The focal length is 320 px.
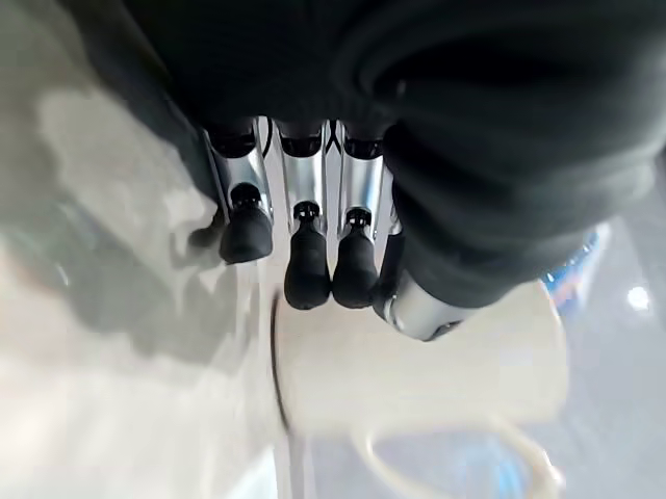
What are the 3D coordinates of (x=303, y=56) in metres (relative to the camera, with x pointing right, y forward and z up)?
(-0.008, 0.068, 0.044)

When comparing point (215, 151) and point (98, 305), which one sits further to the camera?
point (215, 151)

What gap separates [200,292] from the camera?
10.1 cm

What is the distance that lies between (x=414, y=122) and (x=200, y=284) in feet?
0.253

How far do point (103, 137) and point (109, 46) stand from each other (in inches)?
0.78

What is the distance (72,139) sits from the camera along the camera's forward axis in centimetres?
5.8

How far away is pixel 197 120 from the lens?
9.6 centimetres

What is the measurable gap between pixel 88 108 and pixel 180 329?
0.185ft

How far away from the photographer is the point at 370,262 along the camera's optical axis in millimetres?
135

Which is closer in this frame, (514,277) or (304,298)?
(514,277)

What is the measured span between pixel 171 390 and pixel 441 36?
0.322 feet

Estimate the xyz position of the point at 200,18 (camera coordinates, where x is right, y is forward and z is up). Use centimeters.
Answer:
(-2.8, 6.5, 5.0)

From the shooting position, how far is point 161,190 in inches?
3.33

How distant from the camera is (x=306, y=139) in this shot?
0.388 ft

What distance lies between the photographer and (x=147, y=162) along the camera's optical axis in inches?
3.11

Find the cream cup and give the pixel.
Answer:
(416, 378)

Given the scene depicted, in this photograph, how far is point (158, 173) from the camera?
0.084 meters

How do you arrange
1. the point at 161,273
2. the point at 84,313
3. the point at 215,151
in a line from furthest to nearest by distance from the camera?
the point at 215,151 > the point at 161,273 > the point at 84,313
